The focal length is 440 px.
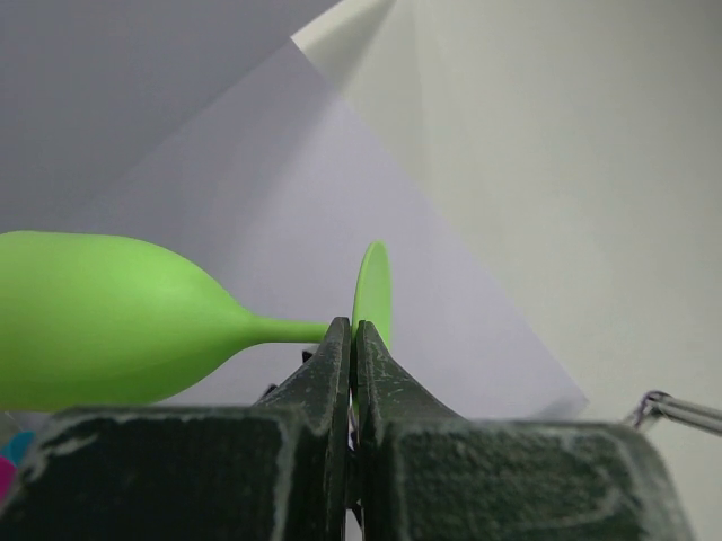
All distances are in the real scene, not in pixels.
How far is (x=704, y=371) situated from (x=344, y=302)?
2.740 feet

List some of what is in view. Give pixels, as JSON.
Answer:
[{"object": "glass", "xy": [112, 331]}]

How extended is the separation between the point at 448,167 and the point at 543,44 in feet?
1.289

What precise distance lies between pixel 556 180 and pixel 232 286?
75.0 cm

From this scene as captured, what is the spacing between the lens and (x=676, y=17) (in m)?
1.070

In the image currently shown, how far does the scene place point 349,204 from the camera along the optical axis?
90.5 cm

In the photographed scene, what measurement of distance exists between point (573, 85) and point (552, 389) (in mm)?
704

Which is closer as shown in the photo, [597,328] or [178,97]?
[178,97]

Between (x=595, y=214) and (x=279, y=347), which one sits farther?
(x=595, y=214)

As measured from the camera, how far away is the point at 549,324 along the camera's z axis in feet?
3.160

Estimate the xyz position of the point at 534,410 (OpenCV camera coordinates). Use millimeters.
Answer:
(365, 289, 920)

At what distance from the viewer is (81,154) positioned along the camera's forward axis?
0.772 metres

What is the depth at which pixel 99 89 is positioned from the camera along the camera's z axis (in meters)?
0.687

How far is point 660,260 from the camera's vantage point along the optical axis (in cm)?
100.5

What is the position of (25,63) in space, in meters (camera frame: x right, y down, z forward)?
(-0.442, -0.277, 0.576)

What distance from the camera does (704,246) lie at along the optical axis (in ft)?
3.343

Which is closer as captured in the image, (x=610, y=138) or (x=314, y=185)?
(x=314, y=185)

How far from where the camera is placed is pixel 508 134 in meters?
0.999
